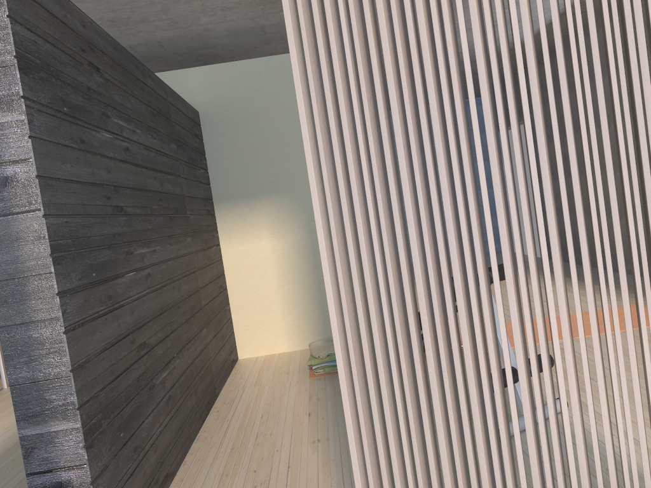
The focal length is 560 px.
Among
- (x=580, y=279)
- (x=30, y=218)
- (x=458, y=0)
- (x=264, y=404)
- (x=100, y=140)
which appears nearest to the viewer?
(x=458, y=0)

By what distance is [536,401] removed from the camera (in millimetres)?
1324

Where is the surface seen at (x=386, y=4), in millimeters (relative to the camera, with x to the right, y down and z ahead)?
(138, -546, 1285)

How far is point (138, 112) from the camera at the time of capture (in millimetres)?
2993

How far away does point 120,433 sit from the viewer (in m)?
2.13

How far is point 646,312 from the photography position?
4.38 metres

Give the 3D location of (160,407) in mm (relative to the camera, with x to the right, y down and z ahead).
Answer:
(-771, 765, 2635)

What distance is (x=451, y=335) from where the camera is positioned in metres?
1.31

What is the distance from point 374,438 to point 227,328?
133 inches

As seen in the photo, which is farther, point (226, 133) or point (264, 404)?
point (226, 133)

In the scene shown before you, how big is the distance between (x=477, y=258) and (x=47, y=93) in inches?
61.5

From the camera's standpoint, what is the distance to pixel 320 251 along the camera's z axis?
1.30m

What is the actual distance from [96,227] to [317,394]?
6.32 ft

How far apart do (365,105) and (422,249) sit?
1.17 ft

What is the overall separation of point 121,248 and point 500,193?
1722 millimetres

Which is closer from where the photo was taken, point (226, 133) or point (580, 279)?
point (226, 133)

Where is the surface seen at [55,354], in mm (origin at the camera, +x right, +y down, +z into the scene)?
(-868, 355, 1813)

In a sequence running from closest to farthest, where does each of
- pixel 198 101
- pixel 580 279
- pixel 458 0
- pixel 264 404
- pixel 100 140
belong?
pixel 458 0 → pixel 100 140 → pixel 264 404 → pixel 198 101 → pixel 580 279

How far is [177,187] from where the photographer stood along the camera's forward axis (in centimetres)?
360

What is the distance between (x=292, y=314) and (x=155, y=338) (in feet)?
7.29

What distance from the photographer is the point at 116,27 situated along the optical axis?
4.27m

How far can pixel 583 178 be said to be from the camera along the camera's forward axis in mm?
6759

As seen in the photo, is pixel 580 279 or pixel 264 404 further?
pixel 580 279
